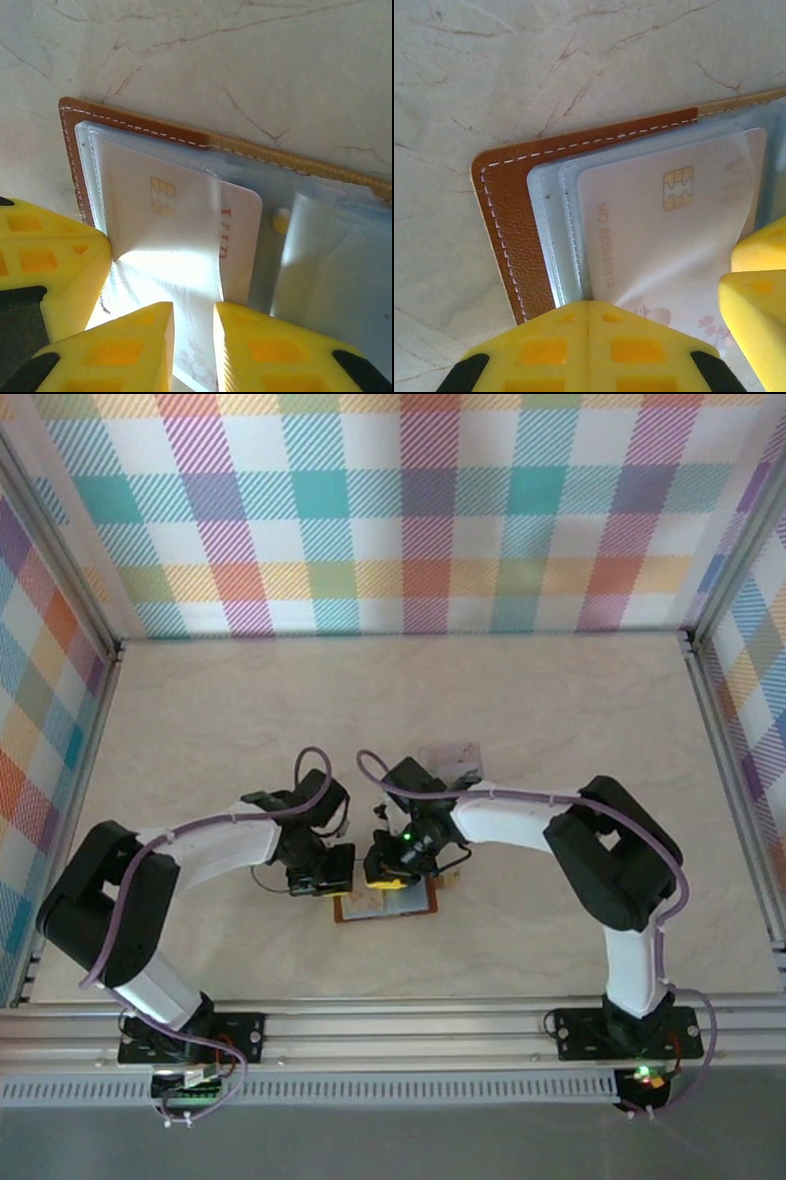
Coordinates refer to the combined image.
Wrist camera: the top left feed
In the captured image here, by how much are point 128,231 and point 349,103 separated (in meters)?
0.073

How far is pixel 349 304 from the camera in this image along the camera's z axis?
65 mm

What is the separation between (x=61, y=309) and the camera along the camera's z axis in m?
0.085

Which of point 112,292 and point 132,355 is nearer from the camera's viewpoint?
point 132,355

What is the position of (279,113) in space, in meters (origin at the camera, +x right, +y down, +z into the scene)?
(0.017, -0.017, 0.067)

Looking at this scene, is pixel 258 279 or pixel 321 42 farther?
pixel 258 279

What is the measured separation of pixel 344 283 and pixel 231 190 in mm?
30

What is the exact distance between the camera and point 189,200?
0.269 ft

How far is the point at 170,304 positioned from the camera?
8.6 centimetres

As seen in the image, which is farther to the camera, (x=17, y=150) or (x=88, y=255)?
(x=17, y=150)

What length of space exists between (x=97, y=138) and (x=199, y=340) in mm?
72

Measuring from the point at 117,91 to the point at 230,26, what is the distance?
0.133ft

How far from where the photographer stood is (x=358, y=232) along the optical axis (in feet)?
0.194

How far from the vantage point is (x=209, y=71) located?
0.072 meters

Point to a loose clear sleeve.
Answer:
(356,278)

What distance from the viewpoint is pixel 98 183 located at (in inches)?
4.13

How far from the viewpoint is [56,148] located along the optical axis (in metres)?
0.126

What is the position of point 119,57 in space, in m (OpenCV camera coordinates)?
(-0.021, -0.037, 0.086)
